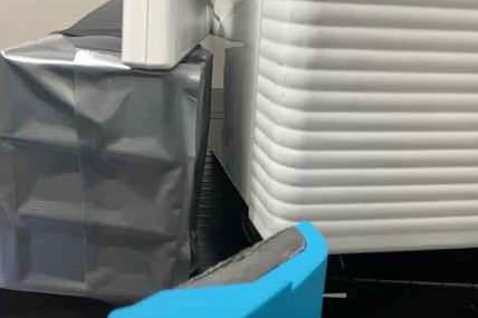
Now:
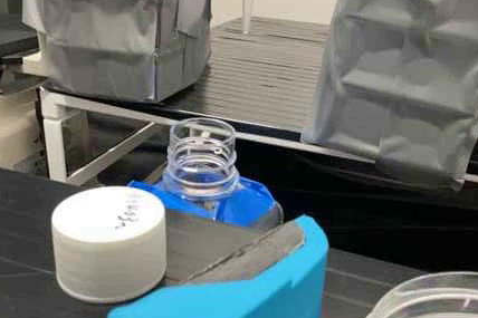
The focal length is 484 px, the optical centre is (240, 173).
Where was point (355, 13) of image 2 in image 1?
[11, 135]
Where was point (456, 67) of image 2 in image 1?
[144, 188]
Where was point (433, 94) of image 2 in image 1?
[129, 218]
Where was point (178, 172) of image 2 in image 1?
out of view
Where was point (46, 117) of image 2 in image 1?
out of view
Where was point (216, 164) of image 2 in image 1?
out of view
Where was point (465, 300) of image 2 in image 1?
out of view
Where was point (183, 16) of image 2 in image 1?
out of view
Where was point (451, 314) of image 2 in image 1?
out of view
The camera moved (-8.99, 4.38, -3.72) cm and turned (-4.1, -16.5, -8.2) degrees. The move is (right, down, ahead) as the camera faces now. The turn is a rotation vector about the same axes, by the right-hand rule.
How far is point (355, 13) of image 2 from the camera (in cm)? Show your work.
In image 1: (11, 135)
Lens distortion: small
Corrected for the turn = (11, 135) rotated by (4.1, 16.5, 8.2) degrees = (172, 84)
Shift in x = 172 - 355 = -183 px
Pixels from centre = 172 - 240 = -68 px
Depth = (focal length * move right - pixels from centre * move ahead) / shift = (484 * (-8.99) - (-68) * (-3.72)) / (-183) = (-4351.16 - 252.96) / (-183) = -4604.12 / (-183) = 25.2 cm
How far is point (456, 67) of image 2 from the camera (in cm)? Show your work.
In image 1: (144, 188)
Lens distortion: small
Corrected for the turn = (144, 188) rotated by (4.1, 16.5, 8.2) degrees = (286, 150)
Shift in x = 286 - 456 = -170 px
Pixels from centre = 286 - 240 = 46 px
Depth = (focal length * move right - pixels from centre * move ahead) / shift = (484 * (-8.99) - 46 * (-3.72)) / (-170) = (-4351.16 - (-171.12)) / (-170) = -4180.04 / (-170) = 24.6 cm
